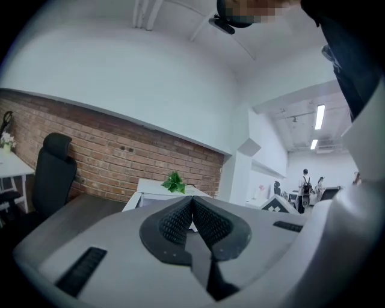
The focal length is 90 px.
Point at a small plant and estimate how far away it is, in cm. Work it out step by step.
Location: (173, 181)
Edge pixels: (167, 177), (184, 191)
Size in pixels = sqrt((184 - 167)^2 + (191 - 177)^2) = 22 px
Actual size: about 12.9 cm
Distance = focal length * actual size / size in pixels = 90 * 12.9 / 22 = 52.8 cm
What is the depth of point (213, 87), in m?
0.972
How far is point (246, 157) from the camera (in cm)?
110.8
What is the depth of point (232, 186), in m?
0.933
